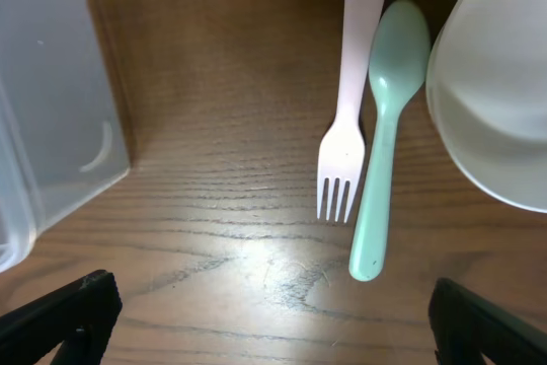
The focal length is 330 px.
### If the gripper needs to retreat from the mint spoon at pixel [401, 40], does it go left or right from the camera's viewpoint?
Left

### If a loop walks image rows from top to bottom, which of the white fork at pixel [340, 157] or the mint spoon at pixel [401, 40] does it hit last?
The white fork

